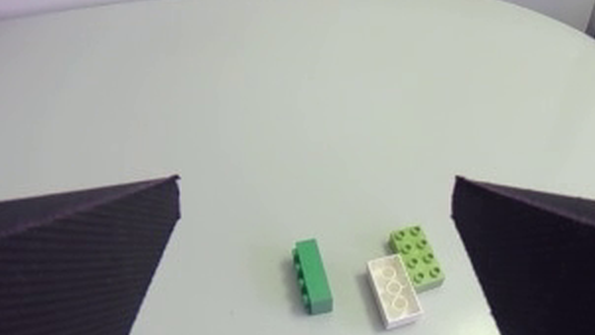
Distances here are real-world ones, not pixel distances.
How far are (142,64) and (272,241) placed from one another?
1.222 feet

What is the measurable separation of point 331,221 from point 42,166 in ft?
1.223

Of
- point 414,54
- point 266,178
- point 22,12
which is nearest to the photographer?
point 266,178

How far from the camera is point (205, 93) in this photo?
23.45 inches

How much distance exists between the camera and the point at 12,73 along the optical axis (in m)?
0.655

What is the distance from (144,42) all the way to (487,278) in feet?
2.286

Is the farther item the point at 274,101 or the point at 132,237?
the point at 274,101

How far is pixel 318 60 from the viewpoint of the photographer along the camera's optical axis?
63.1cm

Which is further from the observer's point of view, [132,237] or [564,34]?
[564,34]

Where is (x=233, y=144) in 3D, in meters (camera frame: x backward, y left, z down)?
(-0.533, 0.076, -0.026)

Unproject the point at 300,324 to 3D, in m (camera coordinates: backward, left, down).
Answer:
(-0.386, -0.001, 0.141)

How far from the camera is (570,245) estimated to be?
0.068 meters

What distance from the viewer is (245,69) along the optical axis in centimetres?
62.2

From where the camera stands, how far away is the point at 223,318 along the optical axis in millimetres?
393

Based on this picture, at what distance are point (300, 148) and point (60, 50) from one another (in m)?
0.484

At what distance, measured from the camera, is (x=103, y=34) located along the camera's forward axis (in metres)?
0.714

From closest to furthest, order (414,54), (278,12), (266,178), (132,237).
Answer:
(132,237), (266,178), (414,54), (278,12)

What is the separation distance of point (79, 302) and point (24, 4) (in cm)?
96.1

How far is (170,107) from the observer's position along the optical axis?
580 mm

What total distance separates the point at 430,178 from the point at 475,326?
17.7 centimetres

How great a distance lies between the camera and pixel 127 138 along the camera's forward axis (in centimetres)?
54.7

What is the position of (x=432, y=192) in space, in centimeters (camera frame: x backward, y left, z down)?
(-46.9, -14.4, 3.0)

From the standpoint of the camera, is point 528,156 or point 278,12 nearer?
point 528,156
